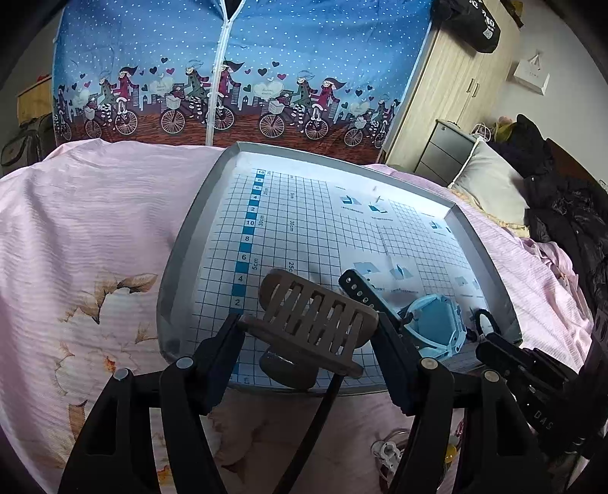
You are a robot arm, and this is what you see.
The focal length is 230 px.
point 167,105 camera depth (centimeters) = 57.0
distance point 373,414 to point 363,233 (centimeters) = 17.9
depth of point 173,103 (centimeters) = 57.7
measured depth of point 486,229 (centimeters) = 34.7
camera range to point 354,323 (centimeters) = 9.4
point 373,414 distance from lens (centimeters) = 12.7
point 363,233 camera range (centimeters) = 24.7
